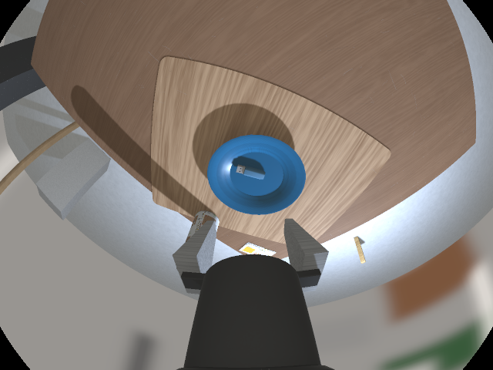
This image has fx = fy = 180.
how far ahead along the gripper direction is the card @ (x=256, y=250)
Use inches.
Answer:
~8in.
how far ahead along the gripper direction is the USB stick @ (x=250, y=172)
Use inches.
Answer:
~5in.
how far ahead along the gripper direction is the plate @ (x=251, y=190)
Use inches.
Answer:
~6in.
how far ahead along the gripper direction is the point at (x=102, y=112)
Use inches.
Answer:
~5in.
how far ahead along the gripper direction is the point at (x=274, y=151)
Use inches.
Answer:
~4in.
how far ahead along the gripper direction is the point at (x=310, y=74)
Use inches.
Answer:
~3in.
